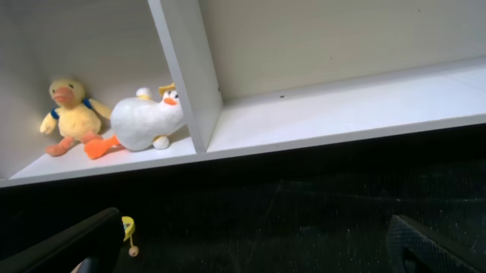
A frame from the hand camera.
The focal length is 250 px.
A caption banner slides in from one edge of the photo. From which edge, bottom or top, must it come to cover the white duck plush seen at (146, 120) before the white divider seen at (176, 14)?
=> bottom
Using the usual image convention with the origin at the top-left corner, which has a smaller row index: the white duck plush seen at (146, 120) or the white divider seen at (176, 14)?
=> the white divider
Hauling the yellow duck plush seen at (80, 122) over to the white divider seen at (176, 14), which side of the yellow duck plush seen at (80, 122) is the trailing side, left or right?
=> left
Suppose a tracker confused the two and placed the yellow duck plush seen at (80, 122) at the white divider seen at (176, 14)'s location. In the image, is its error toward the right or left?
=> right
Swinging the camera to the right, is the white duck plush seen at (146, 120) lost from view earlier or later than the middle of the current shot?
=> earlier
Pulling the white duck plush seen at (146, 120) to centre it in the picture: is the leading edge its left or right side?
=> right
